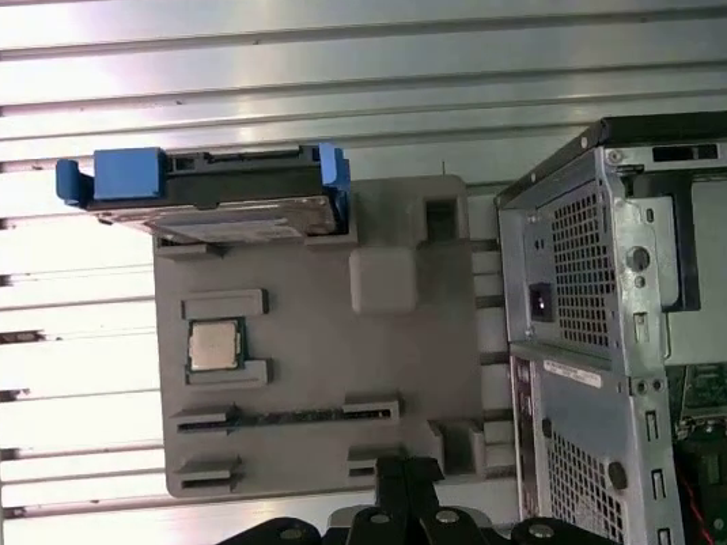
The nearer to the camera, of point column 484, row 457 and point column 567, row 158, is point column 567, row 158.
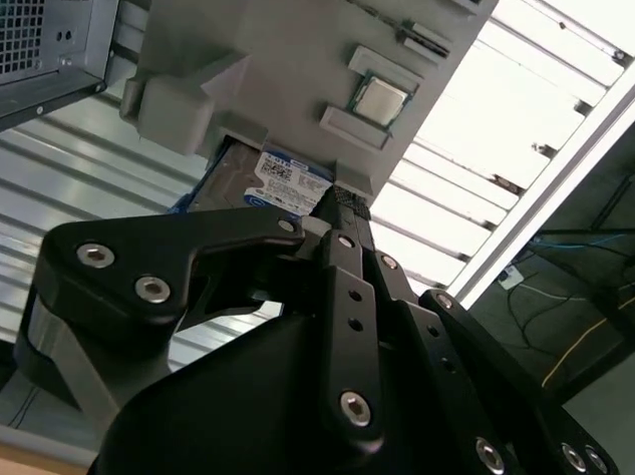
The nearer to the camera, of point column 75, row 249 and point column 390, row 143, is point column 75, row 249.
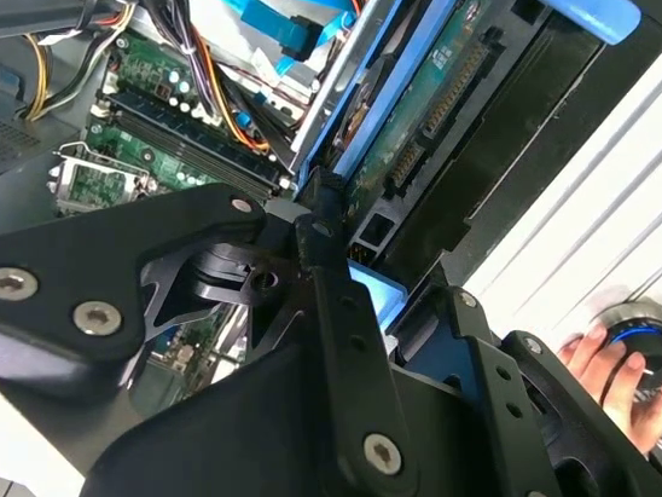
The nearer to the camera, of point column 341, row 410 and point column 527, row 285, is point column 341, row 410.
